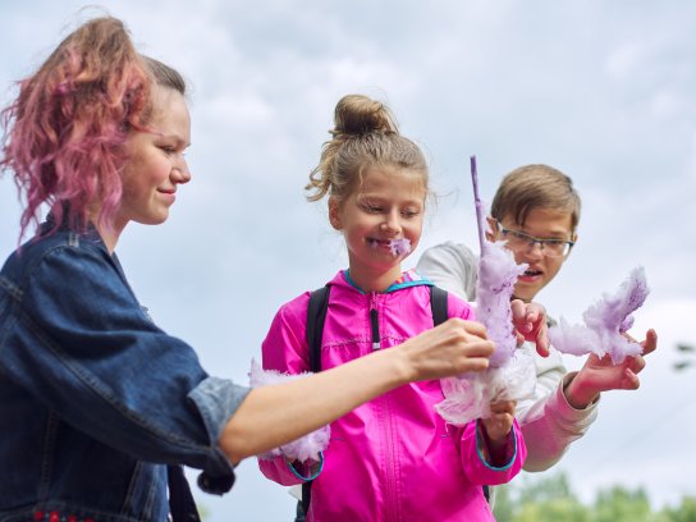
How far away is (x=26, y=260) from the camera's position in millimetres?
2522

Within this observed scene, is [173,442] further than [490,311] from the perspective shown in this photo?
No

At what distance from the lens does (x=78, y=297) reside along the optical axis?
2.44 meters

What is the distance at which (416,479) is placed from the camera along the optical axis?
332cm

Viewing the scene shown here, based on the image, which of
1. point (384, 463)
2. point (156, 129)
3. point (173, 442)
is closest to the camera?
point (173, 442)

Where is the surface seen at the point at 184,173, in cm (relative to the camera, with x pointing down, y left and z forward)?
(-25, 47, 293)

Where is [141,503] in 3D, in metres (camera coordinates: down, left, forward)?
(0.61, 0.52, 2.56)

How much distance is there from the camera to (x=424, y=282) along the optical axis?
12.2 feet

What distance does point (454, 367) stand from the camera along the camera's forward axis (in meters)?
2.48

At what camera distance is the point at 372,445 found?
3.35 metres

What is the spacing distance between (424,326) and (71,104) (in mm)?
1543

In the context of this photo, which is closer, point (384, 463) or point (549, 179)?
point (384, 463)

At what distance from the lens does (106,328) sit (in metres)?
2.41

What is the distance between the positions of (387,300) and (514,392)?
77cm

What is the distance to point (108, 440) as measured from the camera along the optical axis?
239 centimetres

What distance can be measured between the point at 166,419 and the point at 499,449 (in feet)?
4.20

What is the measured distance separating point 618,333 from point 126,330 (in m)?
1.72

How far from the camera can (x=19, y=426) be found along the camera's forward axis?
8.15ft

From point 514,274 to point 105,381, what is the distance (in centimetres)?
121

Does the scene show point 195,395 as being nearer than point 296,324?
Yes

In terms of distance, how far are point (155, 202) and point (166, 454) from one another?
2.52 feet

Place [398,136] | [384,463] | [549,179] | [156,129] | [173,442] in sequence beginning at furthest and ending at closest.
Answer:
[549,179] > [398,136] > [384,463] > [156,129] > [173,442]

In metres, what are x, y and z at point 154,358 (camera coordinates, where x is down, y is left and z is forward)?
(0.23, 0.46, 2.40)
